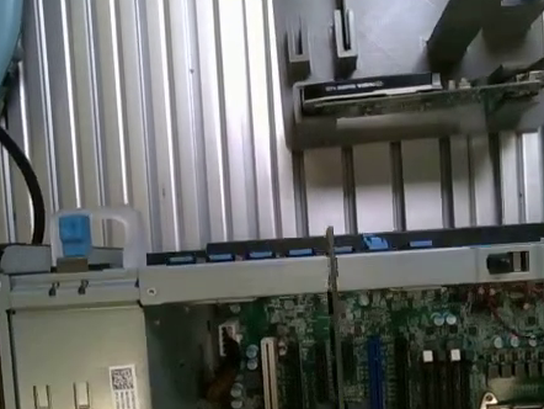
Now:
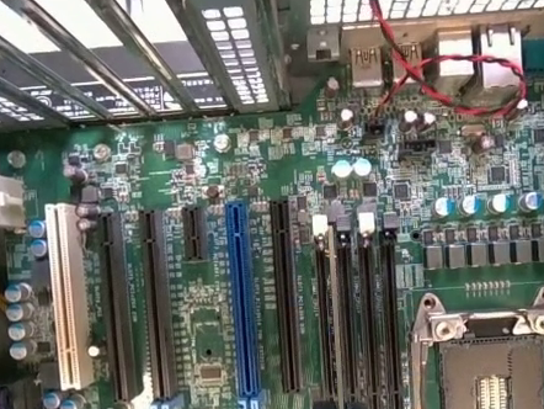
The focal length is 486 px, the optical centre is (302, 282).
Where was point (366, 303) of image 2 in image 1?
[450, 397]
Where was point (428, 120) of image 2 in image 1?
[492, 292]
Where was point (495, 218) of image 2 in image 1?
[529, 347]
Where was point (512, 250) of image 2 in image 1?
[539, 367]
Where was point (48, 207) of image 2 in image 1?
[263, 343]
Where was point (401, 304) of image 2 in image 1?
[471, 398]
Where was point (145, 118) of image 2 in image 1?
hidden
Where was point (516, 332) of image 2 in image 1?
out of view
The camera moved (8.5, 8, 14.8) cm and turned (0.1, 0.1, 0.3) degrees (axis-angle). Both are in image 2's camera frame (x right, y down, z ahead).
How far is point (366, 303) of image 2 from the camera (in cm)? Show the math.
Match in image 1: (450, 397)
Lens distortion: small
With the camera's turn undone = (450, 397) rotated by (-0.1, -0.1, -0.3) degrees = (450, 397)
Disparity in y = 397 - 303 = 94 px
Pixels from centre = 397 - 282 = 115 px
Depth = (focal length * move down - pixels from centre * move ahead) / disparity = (486 * 8 - 115 * 14.8) / 94 = (3888 - 1702) / 94 = 2186 / 94 = 23.3 cm
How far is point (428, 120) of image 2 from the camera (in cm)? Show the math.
Match in image 1: (492, 292)
Lens distortion: small
With the camera's turn undone = (492, 292) rotated by (-0.1, -0.1, -0.3) degrees = (491, 292)
Disparity in y = 292 - 120 = 172 px
Pixels from centre = 292 - 282 = 10 px
Depth = (focal length * move down - pixels from centre * move ahead) / disparity = (486 * 8 - 10 * 14.8) / 172 = (3888 - 148) / 172 = 3740 / 172 = 21.7 cm
